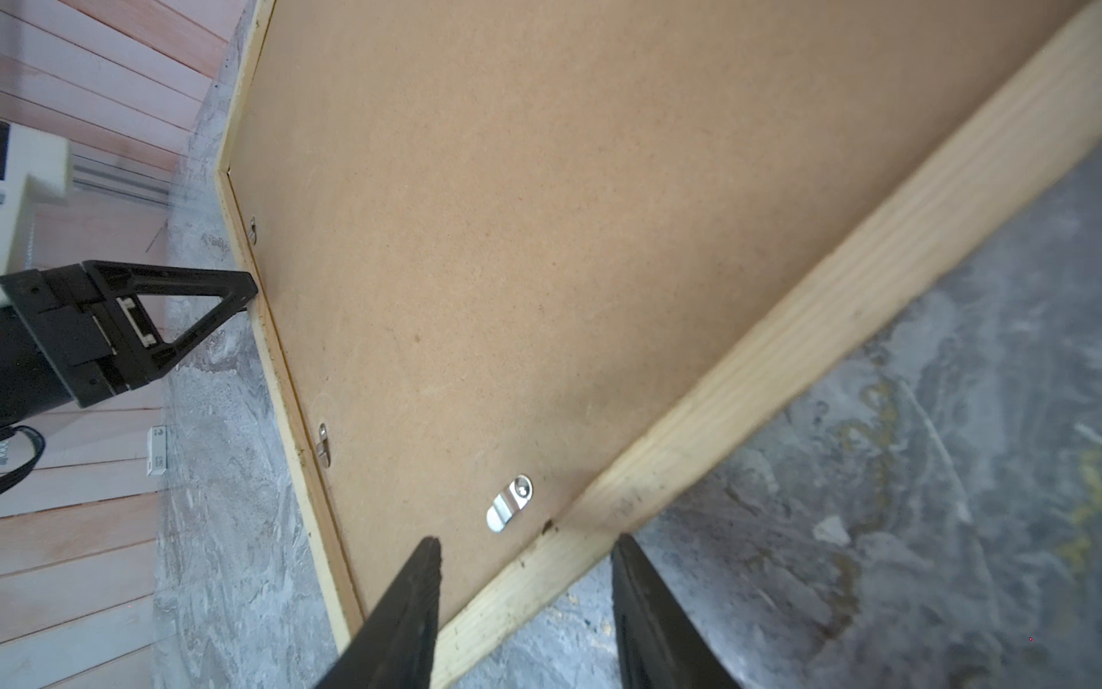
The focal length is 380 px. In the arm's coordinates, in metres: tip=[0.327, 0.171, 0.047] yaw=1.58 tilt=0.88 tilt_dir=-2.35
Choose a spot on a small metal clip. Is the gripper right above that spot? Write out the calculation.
Small metal clip: at (514, 496)
Spot straight below the gripper: (564, 533)
Offset right in the picture ~ -0.025 m
Offset up in the picture ~ 0.003 m
Picture right, in the arm's axes = (cos(yaw), sin(yaw)) = (cos(1.58), sin(1.58)) = (-0.009, 1.000)
Picture up, in the arm's axes = (-sin(yaw), cos(yaw)) = (-1.000, -0.009)
Move = offset right * picture right + offset up * picture up = -0.025 * (-0.009, 1.000) + 0.003 * (-1.000, -0.009) = (-0.003, -0.025) m
New position = tip + move = (0.327, 0.171) + (-0.003, -0.025) = (0.324, 0.146) m
Length of the move = sqrt((-0.003)**2 + (-0.025)**2) = 0.025 m
Lined up (within 0.02 m)? 0.025 >= 0.02, so no
